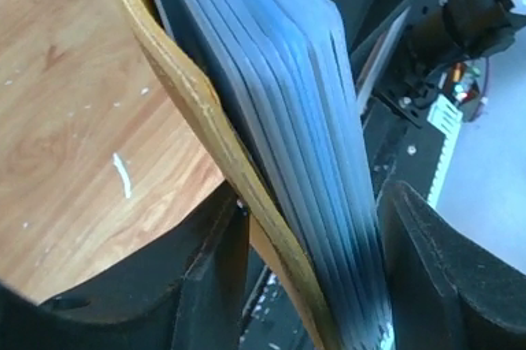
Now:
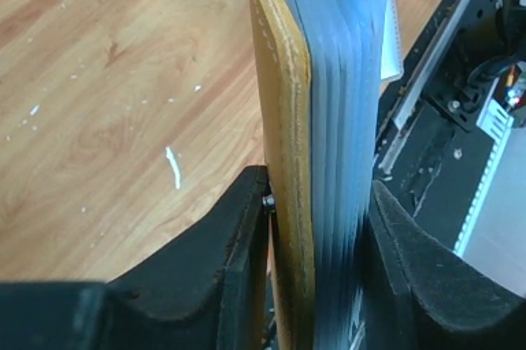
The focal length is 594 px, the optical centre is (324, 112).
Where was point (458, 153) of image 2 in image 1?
[411, 149]
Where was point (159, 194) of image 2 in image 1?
[108, 205]
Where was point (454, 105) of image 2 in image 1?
[405, 102]
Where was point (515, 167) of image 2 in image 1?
[467, 161]
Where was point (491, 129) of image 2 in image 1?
[441, 124]
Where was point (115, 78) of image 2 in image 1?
[55, 83]
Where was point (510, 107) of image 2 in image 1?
[458, 102]
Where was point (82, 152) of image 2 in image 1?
[22, 163]
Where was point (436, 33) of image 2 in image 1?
[383, 31]
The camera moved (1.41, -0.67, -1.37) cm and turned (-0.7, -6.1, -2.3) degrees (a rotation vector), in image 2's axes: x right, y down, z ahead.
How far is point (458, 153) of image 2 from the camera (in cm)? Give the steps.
In image 1: (411, 149)
Lens distortion: small
With the camera's turn undone = (411, 149) rotated by (0.7, 6.1, 2.3) degrees = (475, 147)
Parallax in x = 475 − 458 = 17 px
Pixels from centre = 475 − 324 = 151 px
Depth = (focal length × move right − pixels from centre × move ahead) ÷ parallax = (594 × 1.41 − 151 × (-1.37)) ÷ 17 = (837.54 − (-206.87)) ÷ 17 = 1044.41 ÷ 17 = 61.4 cm
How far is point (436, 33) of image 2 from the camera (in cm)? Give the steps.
In image 1: (383, 31)
Lens distortion: small
With the camera's turn undone = (383, 31) rotated by (0.7, 6.1, 2.3) degrees = (451, 26)
Parallax in x = 451 − 436 = 15 px
Pixels from centre = 451 − 324 = 127 px
Depth = (focal length × move right − pixels from centre × move ahead) ÷ parallax = (594 × 1.41 − 127 × (-1.37)) ÷ 15 = (837.54 − (-173.99)) ÷ 15 = 1011.53 ÷ 15 = 67.4 cm
